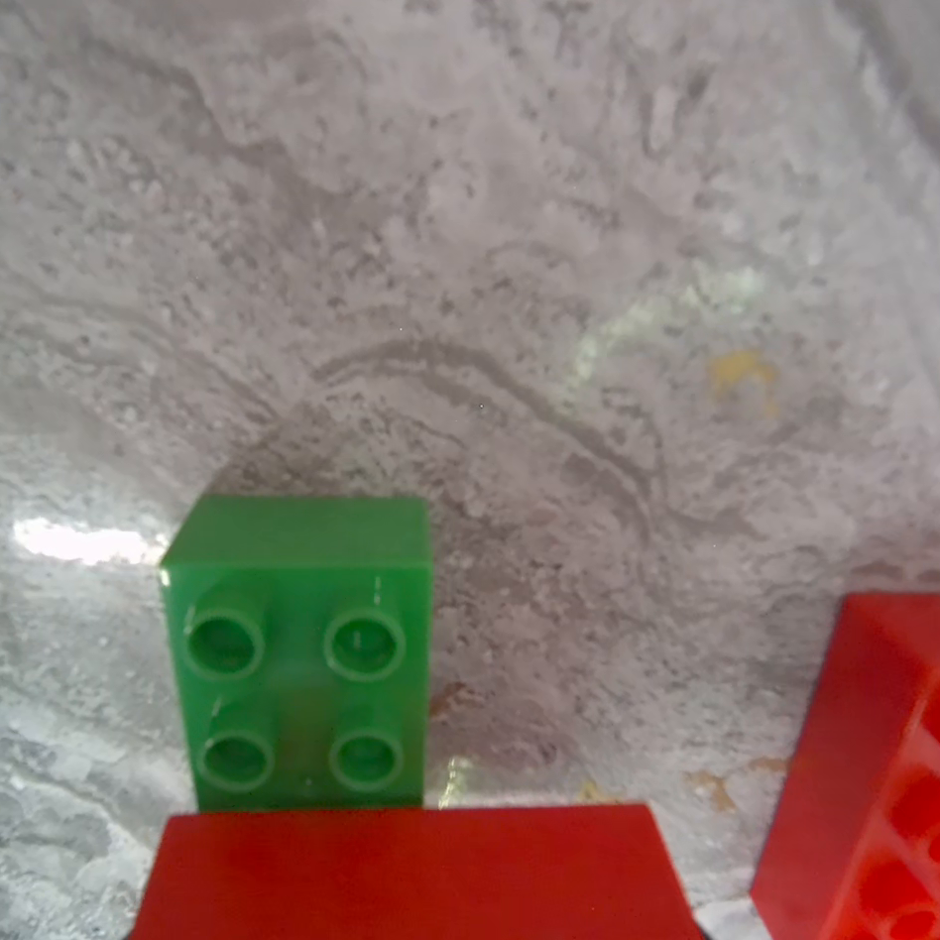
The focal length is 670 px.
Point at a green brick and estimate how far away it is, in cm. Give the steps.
Pixel: (296, 581)
Edges: (172, 652), (428, 652)
Span in pixels = 428 - 172 = 256 px
Actual span ≈ 3.0 cm
Distance from the camera = focal length · actual span / span in pixels = 670 · 3.0 / 256 = 7.9 cm
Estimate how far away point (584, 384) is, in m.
0.09
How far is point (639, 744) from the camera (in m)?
0.11
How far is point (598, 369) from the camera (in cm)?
8.7
